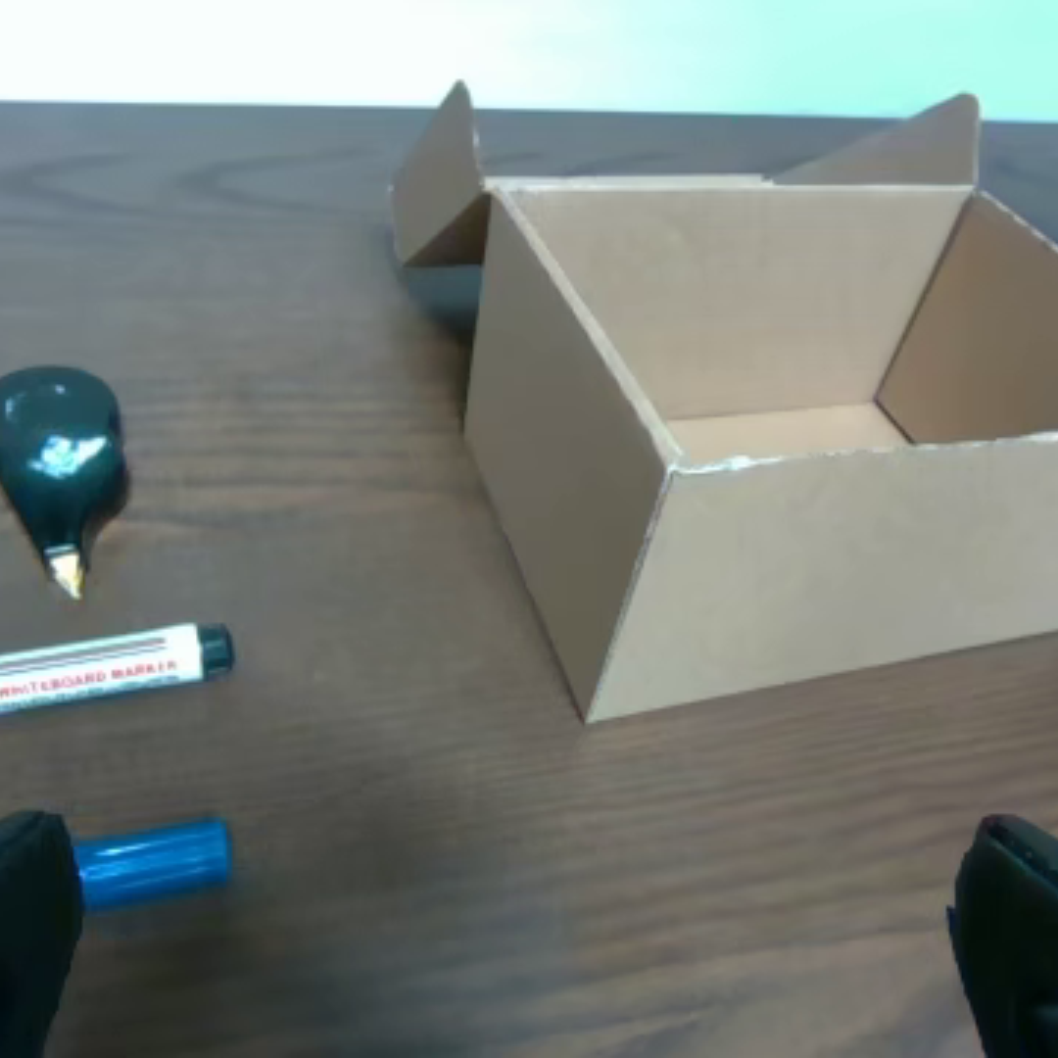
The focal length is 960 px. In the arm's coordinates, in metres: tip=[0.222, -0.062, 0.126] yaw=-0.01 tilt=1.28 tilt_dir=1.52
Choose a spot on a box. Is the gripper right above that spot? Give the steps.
Box: at (956, 468)
Where the gripper would land: below the picture
Offset right in the picture ≈ 0.121 m
Offset up in the picture ≈ 0.140 m
Picture right, in the arm's axes = (cos(yaw), sin(yaw)) = (cos(-0.01), sin(-0.01)) = (1.000, -0.010)
Picture up, in the arm's axes = (-sin(yaw), cos(yaw)) = (0.010, 1.000)
Move = offset right · picture right + offset up · picture up = 0.121 · (1.000, -0.010) + 0.140 · (0.010, 1.000) = (0.122, 0.139) m
Goal = tip + move = (0.222, -0.062) + (0.122, 0.139) = (0.344, 0.077) m
Distance to move = √(0.122² + 0.139²) = 0.185 m
Lined up (within 0.02 m)? 0.185 ≥ 0.02, so no
